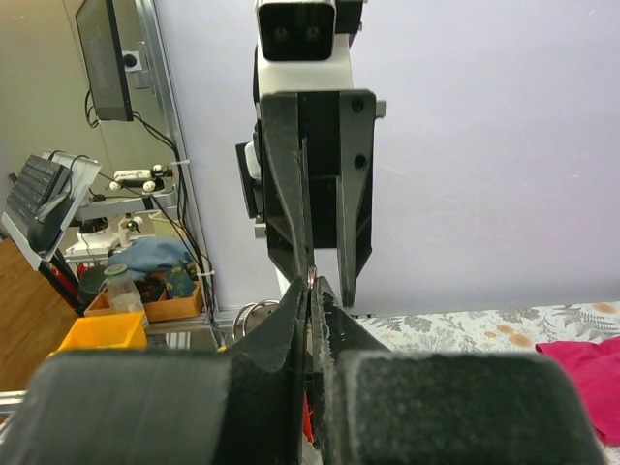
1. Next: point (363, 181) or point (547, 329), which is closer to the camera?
Point (363, 181)
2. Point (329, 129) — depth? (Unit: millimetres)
225 mm
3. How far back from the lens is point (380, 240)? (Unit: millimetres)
861 mm
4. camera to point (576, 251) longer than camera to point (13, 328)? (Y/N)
N
